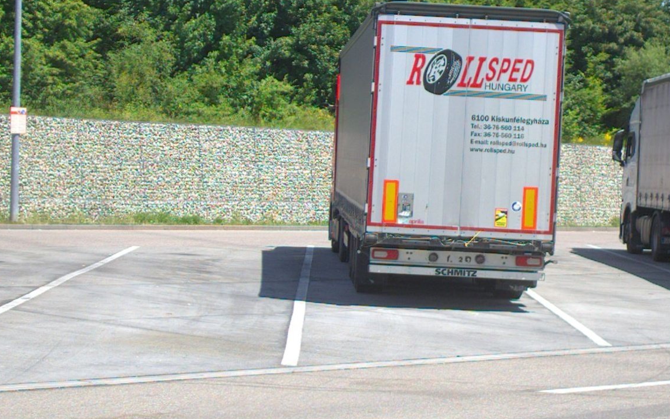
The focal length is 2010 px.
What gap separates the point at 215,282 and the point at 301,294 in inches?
86.7

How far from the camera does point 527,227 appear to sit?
26.8 m

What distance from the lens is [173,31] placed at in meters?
56.6

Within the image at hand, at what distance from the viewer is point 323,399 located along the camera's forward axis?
15591mm

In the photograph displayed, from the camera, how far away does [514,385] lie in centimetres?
1719

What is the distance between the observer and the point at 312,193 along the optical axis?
55.5 meters

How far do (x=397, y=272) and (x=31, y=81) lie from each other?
24.7 meters

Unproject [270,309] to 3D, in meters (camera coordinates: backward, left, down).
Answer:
(-25.24, 0.80, 1.25)

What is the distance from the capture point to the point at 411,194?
87.4 ft

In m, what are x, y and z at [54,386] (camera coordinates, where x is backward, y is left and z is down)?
(-16.66, 2.33, 1.46)

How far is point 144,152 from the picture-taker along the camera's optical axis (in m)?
51.5

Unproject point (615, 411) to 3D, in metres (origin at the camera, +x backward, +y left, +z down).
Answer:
(-14.80, -2.06, 1.47)

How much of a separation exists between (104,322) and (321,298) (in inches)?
219

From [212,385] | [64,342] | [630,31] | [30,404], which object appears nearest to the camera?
[30,404]

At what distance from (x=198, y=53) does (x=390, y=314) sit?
31.7m

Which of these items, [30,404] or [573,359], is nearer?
[30,404]

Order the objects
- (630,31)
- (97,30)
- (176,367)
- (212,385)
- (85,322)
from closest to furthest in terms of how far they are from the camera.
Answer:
1. (212,385)
2. (176,367)
3. (85,322)
4. (97,30)
5. (630,31)

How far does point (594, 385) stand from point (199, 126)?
119 feet

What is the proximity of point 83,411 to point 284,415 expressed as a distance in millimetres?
1469

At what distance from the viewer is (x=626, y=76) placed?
230 ft

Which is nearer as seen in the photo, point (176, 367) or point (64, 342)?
point (176, 367)

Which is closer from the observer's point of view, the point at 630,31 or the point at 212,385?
the point at 212,385

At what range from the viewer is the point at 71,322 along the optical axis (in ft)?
73.4
